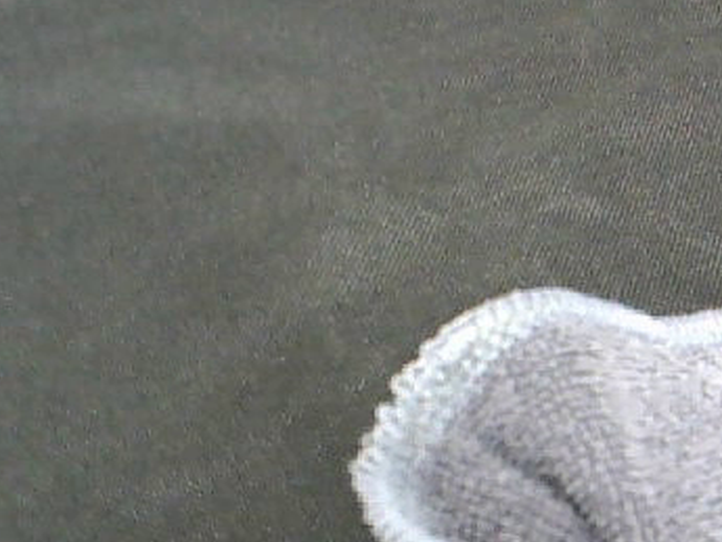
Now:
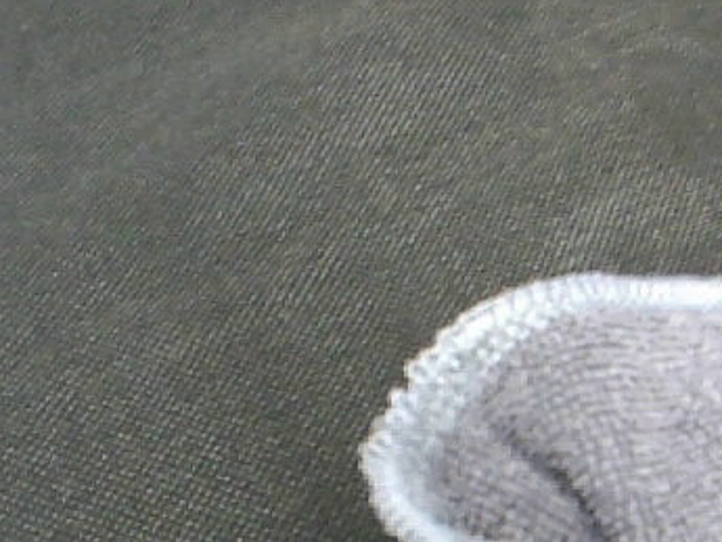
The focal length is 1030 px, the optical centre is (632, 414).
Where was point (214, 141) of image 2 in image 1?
[196, 306]
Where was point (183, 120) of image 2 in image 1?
[168, 288]
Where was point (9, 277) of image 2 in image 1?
[31, 434]
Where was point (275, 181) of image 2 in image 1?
[249, 340]
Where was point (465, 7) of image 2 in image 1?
[402, 176]
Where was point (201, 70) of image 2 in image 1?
[181, 241]
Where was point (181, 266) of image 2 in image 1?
[174, 419]
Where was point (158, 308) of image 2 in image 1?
[157, 457]
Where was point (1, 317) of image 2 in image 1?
[27, 470]
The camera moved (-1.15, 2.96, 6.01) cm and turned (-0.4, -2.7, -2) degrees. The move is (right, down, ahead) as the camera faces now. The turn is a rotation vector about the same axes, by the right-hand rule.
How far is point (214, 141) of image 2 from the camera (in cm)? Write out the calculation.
Same point in image 1: (196, 306)
Lens distortion: small
Corrected for the turn = (196, 306) rotated by (0.4, 2.7, 2) degrees = (256, 287)
Disparity in y = 287 - 141 = 146 px
Pixels from centre = 287 - 414 = -127 px
Depth = (focal length * move down - pixels from centre * move ahead) / disparity = (1030 * 2.96 - (-127) * 6.01) / 146 = (3048.8 - (-763.27)) / 146 = 3812.07 / 146 = 26.1 cm
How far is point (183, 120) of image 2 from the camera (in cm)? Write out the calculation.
Same point in image 1: (168, 288)
Lens distortion: small
Corrected for the turn = (168, 288) rotated by (0.4, 2.7, 2) degrees = (229, 268)
Disparity in y = 268 - 120 = 148 px
Pixels from centre = 268 - 414 = -146 px
Depth = (focal length * move down - pixels from centre * move ahead) / disparity = (1030 * 2.96 - (-146) * 6.01) / 148 = (3048.8 - (-877.46)) / 148 = 3926.26 / 148 = 26.5 cm
